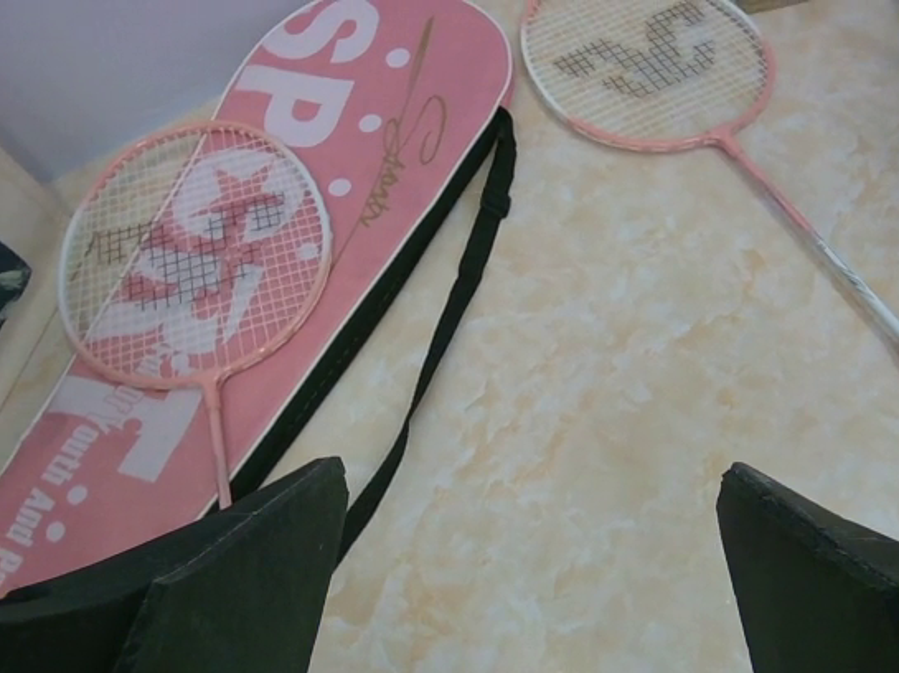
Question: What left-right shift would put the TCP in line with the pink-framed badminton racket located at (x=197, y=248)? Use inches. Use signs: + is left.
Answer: 9.8

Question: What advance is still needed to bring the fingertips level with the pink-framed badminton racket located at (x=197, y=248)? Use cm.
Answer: 31.2

